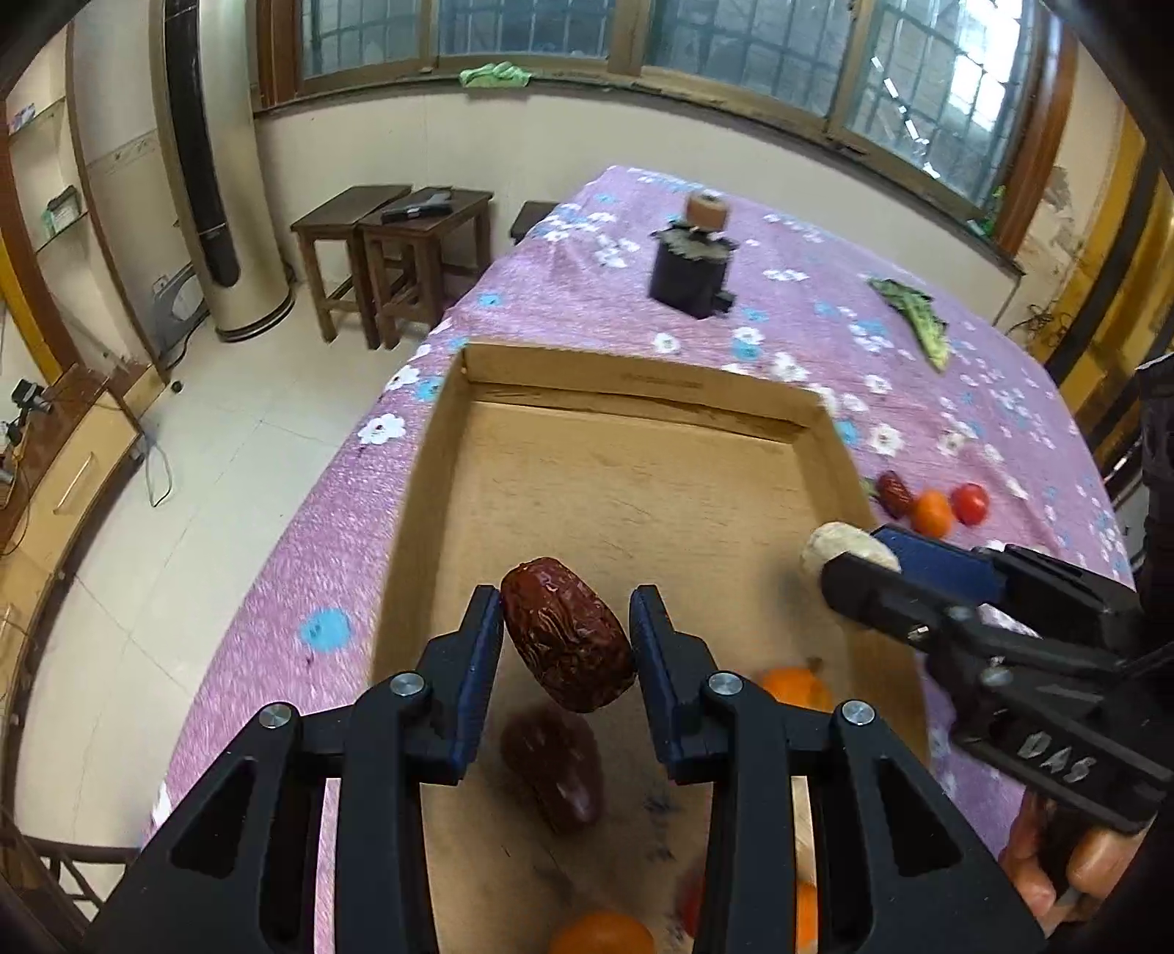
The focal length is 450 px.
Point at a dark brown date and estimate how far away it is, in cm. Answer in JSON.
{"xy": [564, 630], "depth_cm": 10.5}
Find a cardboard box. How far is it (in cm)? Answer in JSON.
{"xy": [695, 481], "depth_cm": 22.2}
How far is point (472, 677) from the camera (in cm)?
8.2
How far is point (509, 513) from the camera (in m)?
0.20
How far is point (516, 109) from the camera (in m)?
0.98
